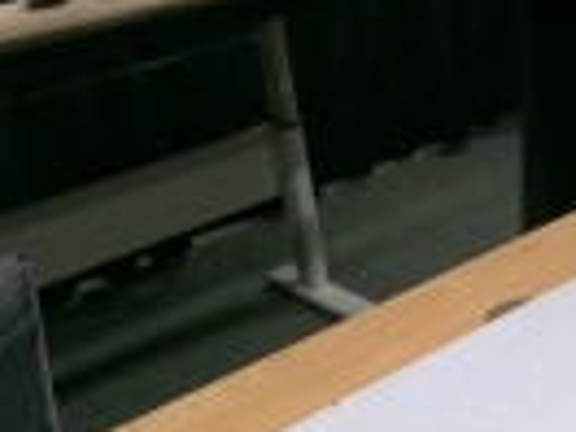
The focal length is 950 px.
distance camera to point (6, 307):
0.09 meters
viewer distance to point (360, 154):
2.54 meters
sensor-to-point (93, 198) distance:
1.84 meters
point (54, 294) depth estimate:
2.19 meters
